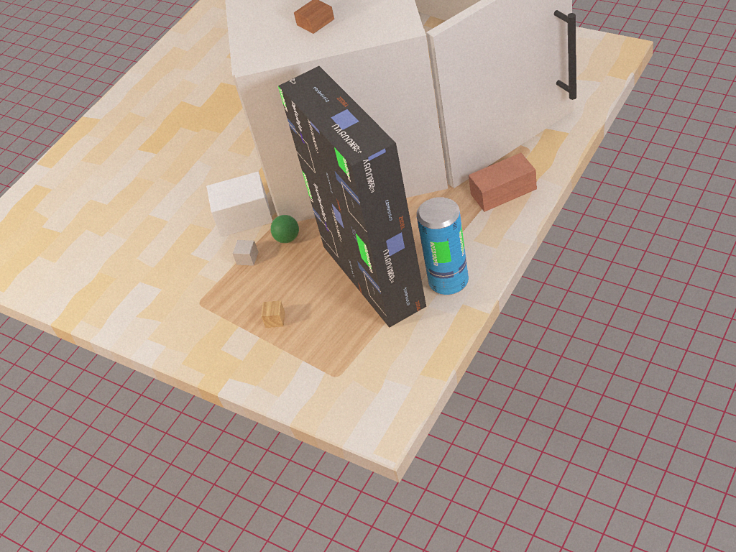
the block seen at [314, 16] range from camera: 131 cm
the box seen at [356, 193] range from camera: 116 cm
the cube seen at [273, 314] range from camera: 135 cm
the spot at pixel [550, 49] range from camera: 143 cm
